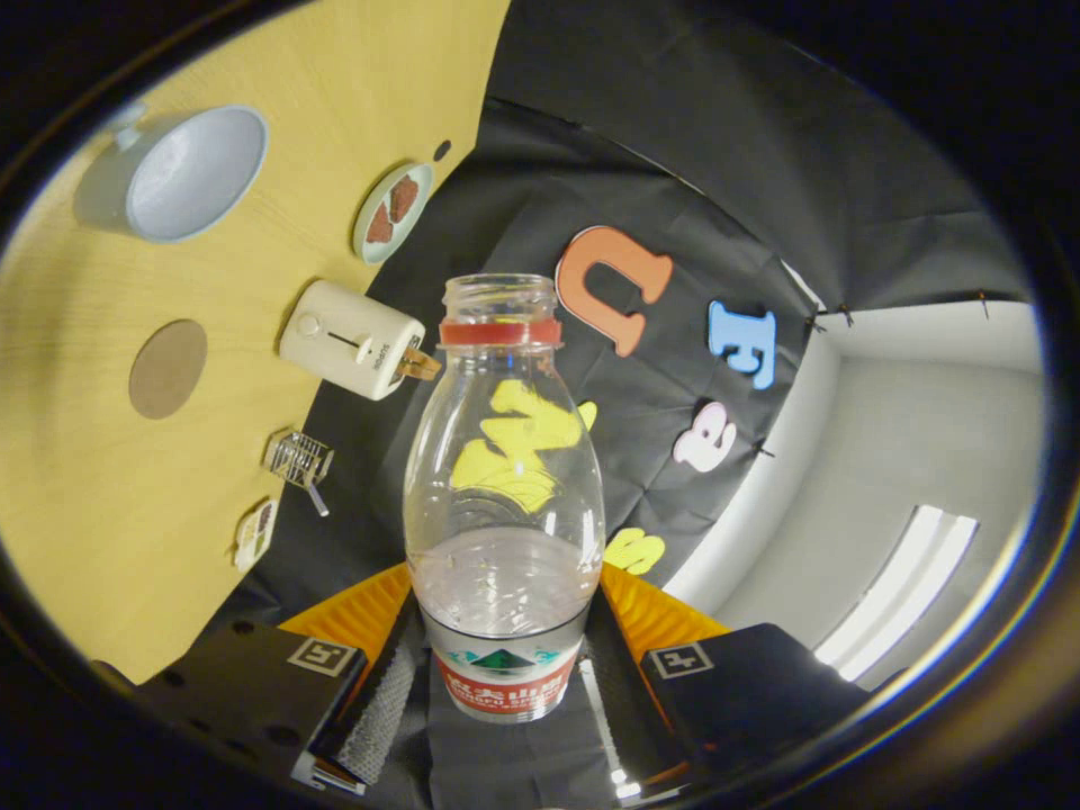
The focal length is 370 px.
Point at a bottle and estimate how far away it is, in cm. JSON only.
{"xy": [503, 515], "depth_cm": 8.6}
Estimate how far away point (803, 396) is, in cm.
129.9
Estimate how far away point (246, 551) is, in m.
0.54
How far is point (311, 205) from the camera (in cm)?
28.6
